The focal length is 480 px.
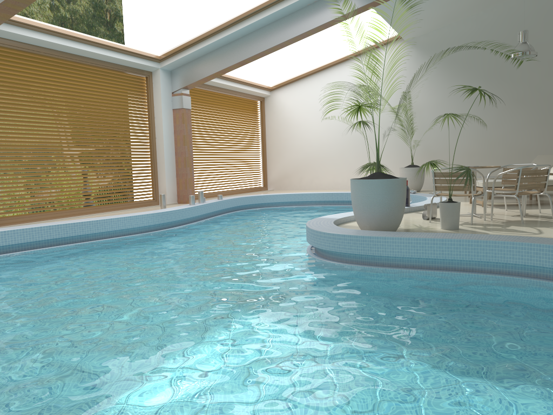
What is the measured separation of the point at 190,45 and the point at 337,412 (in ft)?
30.7

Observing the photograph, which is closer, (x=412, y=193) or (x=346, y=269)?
(x=346, y=269)

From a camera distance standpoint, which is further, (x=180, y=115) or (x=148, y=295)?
(x=180, y=115)

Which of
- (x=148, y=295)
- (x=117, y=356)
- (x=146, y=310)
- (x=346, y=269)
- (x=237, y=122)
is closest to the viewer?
(x=117, y=356)

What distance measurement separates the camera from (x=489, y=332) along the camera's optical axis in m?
3.05

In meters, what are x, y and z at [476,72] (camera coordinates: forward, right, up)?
(12.64, 5.28, 3.57)

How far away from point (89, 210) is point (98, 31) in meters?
14.1

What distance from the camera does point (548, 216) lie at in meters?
6.64

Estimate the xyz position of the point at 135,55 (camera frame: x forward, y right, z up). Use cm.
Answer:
(994, -293, 314)

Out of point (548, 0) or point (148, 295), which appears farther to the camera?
point (548, 0)

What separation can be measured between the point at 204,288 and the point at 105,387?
6.36 feet

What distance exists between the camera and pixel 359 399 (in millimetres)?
2252

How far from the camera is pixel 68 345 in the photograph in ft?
10.1

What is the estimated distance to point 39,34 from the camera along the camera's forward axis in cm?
799

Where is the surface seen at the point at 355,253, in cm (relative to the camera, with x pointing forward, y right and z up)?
(510, 84, -49)

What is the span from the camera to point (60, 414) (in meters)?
2.20

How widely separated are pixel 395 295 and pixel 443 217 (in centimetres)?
217

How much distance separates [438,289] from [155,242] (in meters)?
4.48

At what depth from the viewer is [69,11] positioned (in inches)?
752

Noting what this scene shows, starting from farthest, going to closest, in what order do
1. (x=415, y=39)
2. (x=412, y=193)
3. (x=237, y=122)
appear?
(x=237, y=122)
(x=415, y=39)
(x=412, y=193)

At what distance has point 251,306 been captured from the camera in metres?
3.79

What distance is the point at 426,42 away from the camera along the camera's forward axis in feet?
43.1

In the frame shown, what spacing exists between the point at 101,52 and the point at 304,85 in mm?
7119
